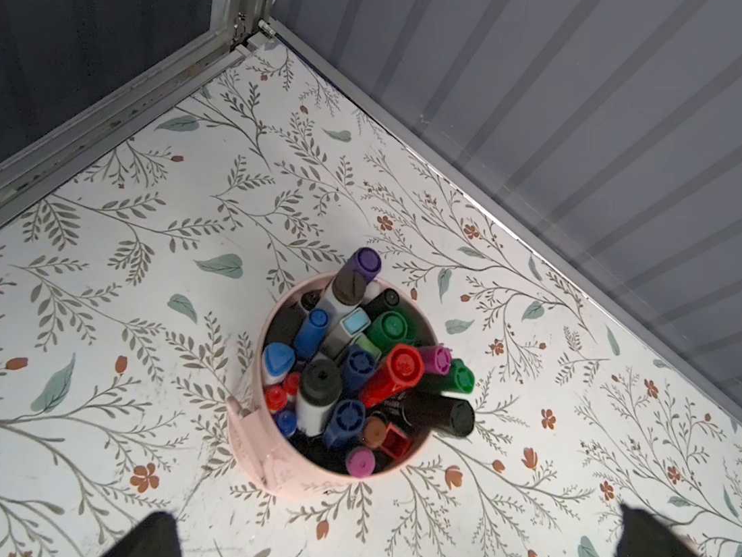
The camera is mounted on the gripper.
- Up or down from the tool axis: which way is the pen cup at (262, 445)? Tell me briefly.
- Move the gripper down.
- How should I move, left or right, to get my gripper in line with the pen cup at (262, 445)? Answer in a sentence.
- Relative to the end effector, the pen cup at (262, 445) falls on the left.
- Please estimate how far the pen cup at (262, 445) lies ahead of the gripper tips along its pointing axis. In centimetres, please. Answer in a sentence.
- The approach depth from the fingertips to the pen cup at (262, 445) is about 8.6 centimetres.
